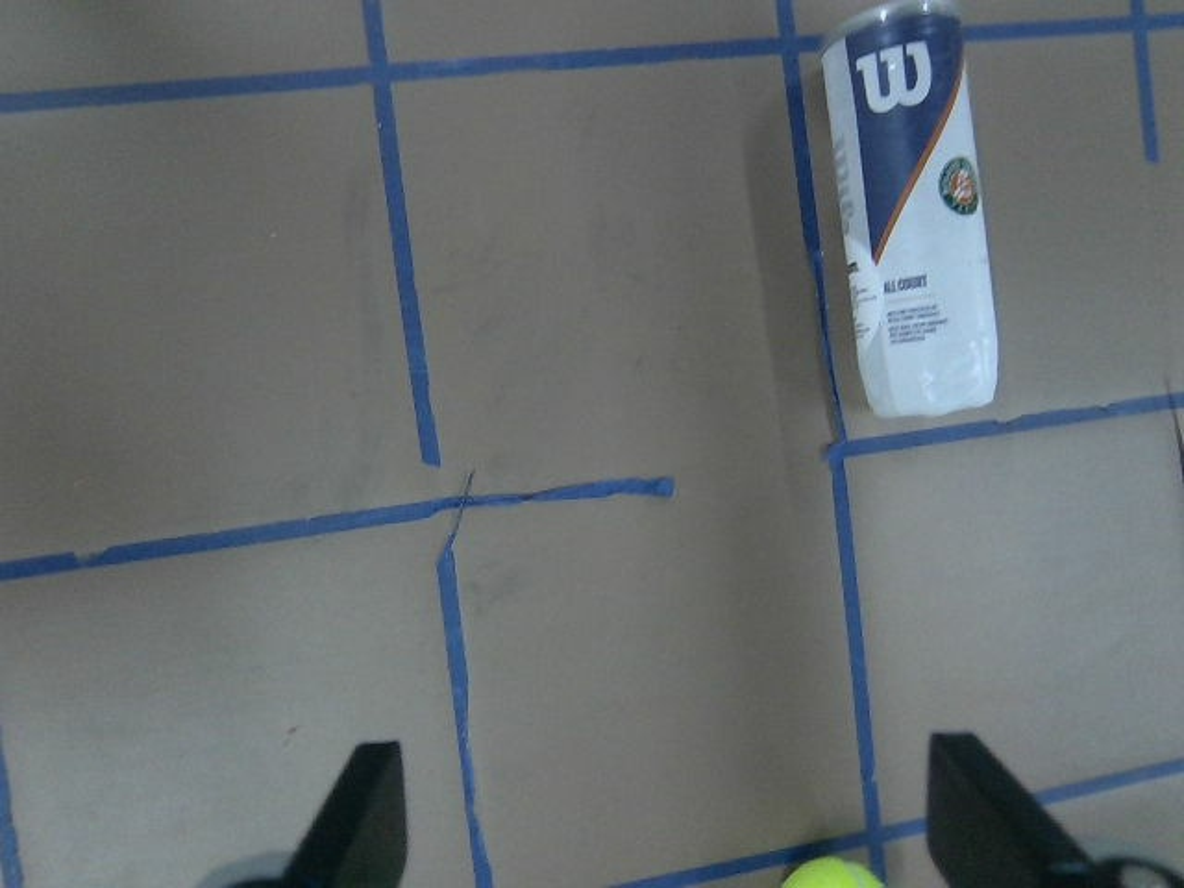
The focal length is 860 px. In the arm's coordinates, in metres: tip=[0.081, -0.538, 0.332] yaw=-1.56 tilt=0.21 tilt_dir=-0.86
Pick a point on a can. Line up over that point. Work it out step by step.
Can: pixel (894, 63)
Where the gripper would land: (532, 567)
Offset right in the picture ≈ 0.186 m
Offset up in the picture ≈ 0.259 m
Picture right, in the arm's axes = (cos(yaw), sin(yaw)) = (cos(-1.56), sin(-1.56)) = (0.011, -1.000)
Picture up, in the arm's axes = (-sin(yaw), cos(yaw)) = (1.000, 0.011)
Move = offset right × picture right + offset up × picture up = 0.186 × (0.011, -1.000) + 0.259 × (1.000, 0.011) = (0.261, -0.183) m
Goal = tip + move = (0.081, -0.538) + (0.261, -0.183) = (0.342, -0.721) m
Distance to move = √(0.261² + (-0.183)²) = 0.319 m
Lined up already (within 0.02 m)? 0.319 ≥ 0.02, so no
